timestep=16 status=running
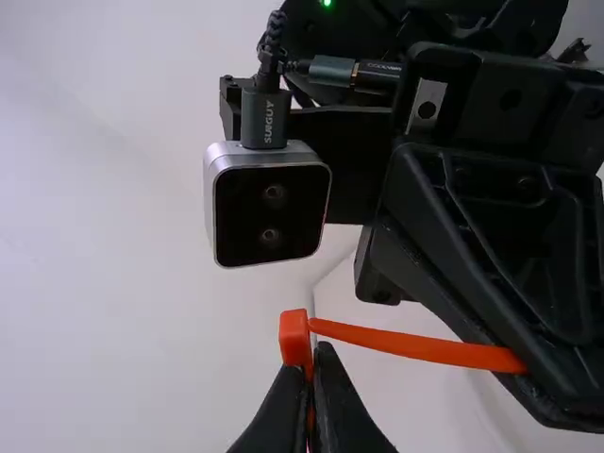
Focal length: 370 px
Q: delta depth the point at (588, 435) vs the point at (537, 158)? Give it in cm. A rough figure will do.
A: By about 23 cm.
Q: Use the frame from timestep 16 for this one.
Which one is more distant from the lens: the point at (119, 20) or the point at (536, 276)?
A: The point at (119, 20), I'd say.
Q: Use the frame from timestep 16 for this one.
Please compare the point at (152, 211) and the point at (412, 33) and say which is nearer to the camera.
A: It looks like the point at (412, 33) is nearer.
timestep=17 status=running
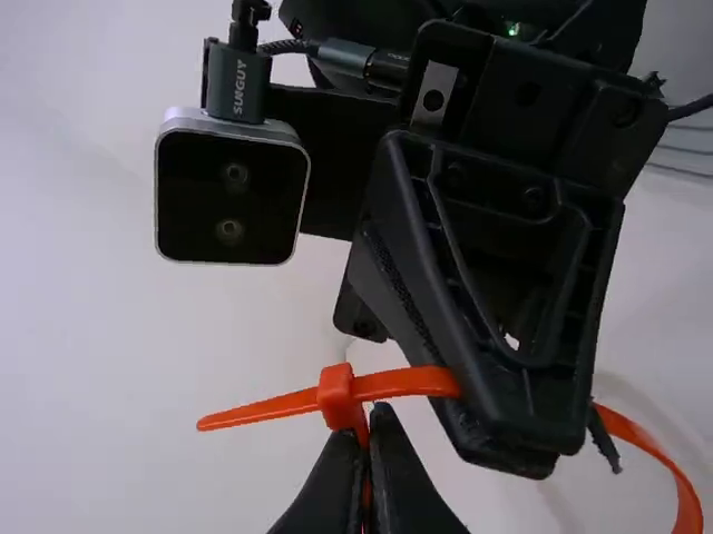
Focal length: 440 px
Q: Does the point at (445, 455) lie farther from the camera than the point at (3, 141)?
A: No
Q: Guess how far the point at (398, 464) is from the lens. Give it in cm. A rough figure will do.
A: Roughly 7 cm from the viewpoint.
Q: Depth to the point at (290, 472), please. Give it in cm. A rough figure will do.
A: Maybe 63 cm.
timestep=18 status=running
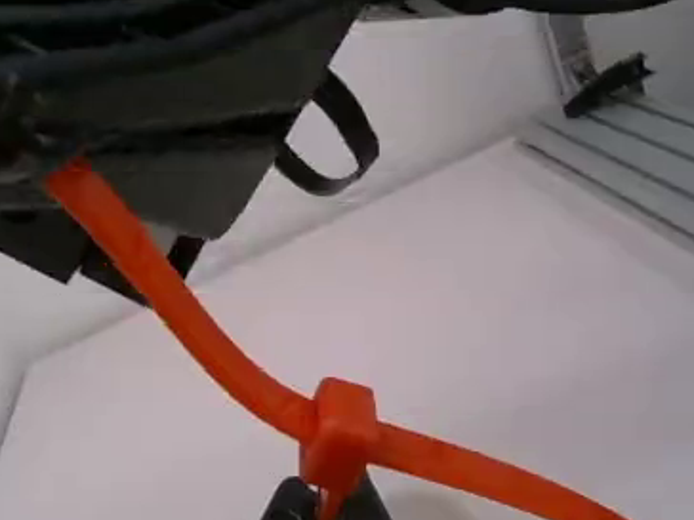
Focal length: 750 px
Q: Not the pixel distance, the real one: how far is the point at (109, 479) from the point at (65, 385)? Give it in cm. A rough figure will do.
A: approx 24 cm
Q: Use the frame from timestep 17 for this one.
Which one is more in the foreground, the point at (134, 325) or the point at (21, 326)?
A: I'd say the point at (21, 326).
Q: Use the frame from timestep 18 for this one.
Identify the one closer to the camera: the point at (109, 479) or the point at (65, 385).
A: I'd say the point at (109, 479).
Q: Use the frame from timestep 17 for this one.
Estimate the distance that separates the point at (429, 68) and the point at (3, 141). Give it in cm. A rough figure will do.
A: Just about 82 cm.
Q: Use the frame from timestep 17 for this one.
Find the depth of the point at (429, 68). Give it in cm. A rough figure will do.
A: Around 12 cm.
